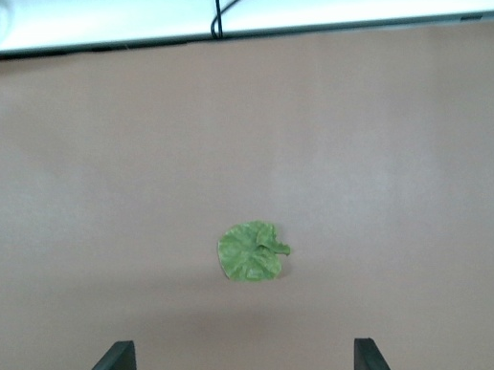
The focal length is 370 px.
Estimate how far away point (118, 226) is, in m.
0.647
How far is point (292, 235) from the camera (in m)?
0.624
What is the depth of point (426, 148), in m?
0.613
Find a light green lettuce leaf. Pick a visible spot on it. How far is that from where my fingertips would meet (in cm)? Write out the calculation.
Where the fingertips would meet: pixel (246, 344), depth ≈ 16.4 cm
Light green lettuce leaf: pixel (247, 249), depth ≈ 62.2 cm
Forward = object depth - fingertip depth = 62.2 - 16.4 = 45.8 cm
Right of the fingertips ≈ -2.8 cm
Down from the fingertips ≈ 0.6 cm
Total distance = √(forward² + right² + down²) = √(45.8² + (-2.8)² + 0.6²) = 45.9 cm
